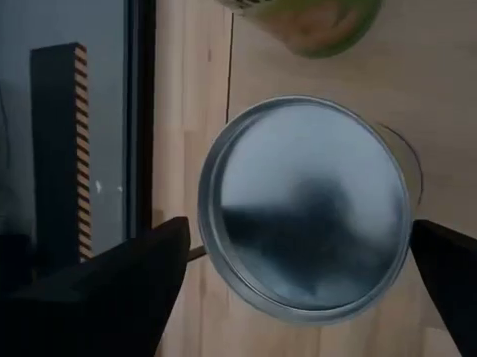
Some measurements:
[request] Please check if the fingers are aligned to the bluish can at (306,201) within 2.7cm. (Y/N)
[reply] Y
